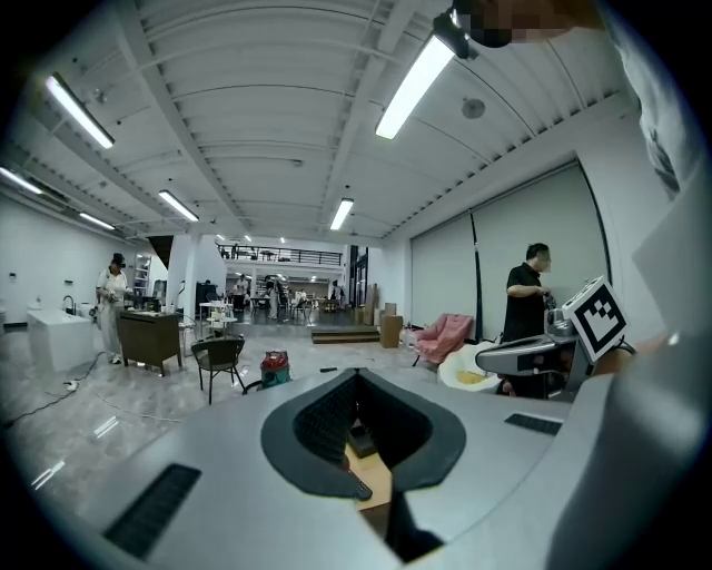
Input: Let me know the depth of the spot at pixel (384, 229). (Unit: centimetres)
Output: I'd estimate 427.2 centimetres.
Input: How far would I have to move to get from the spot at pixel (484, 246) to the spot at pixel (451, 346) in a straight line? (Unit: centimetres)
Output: Somewhere around 160.1 centimetres.
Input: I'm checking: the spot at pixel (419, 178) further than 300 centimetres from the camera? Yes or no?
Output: No.
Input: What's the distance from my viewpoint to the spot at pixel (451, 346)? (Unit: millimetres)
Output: The spot at pixel (451, 346) sits about 2089 millimetres away.
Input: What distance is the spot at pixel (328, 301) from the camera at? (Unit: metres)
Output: I'd say 5.823 metres.
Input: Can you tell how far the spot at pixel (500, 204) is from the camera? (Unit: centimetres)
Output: The camera is 185.6 centimetres from the spot at pixel (500, 204).
